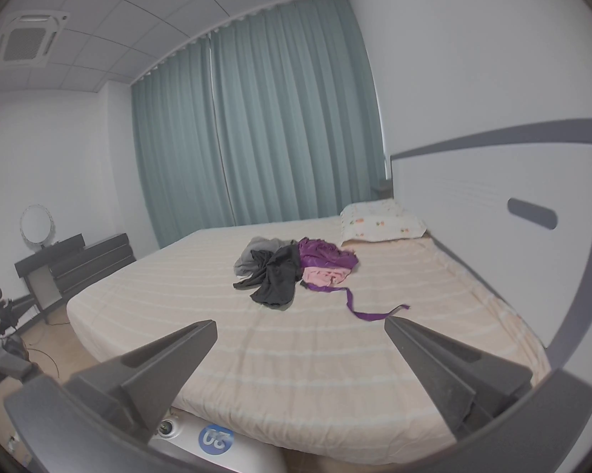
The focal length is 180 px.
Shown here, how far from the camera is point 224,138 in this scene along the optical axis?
1810 mm

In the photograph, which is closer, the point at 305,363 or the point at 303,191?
the point at 305,363

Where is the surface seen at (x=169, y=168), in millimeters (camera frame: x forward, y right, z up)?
(2080, -1684, 896)

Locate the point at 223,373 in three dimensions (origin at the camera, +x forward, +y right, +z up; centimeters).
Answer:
(34.5, -16.4, -30.9)

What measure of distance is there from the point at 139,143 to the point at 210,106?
1441mm

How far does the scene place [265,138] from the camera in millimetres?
1729

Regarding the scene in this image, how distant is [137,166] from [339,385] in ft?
11.271

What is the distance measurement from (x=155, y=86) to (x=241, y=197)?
219.0 cm

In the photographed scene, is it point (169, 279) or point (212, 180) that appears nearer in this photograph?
point (169, 279)

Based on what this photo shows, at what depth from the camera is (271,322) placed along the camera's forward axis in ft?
1.615

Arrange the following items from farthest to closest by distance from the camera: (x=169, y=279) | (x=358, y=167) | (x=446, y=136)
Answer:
(x=358, y=167) > (x=169, y=279) > (x=446, y=136)

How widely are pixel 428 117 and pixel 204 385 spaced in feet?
3.996

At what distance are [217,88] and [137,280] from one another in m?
2.061

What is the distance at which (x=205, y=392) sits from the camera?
0.301 m

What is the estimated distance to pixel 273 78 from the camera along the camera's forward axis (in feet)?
4.919

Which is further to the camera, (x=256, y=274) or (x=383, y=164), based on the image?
(x=383, y=164)

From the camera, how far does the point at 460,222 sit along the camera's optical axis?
525mm

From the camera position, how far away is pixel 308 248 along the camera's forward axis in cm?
72.9

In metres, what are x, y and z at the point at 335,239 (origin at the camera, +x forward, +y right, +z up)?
(1.022, 0.222, -0.017)

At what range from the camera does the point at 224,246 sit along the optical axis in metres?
1.225

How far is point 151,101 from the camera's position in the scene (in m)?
1.820

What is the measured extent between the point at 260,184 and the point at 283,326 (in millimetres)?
1674

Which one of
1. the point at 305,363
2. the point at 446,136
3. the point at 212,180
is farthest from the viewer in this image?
the point at 212,180
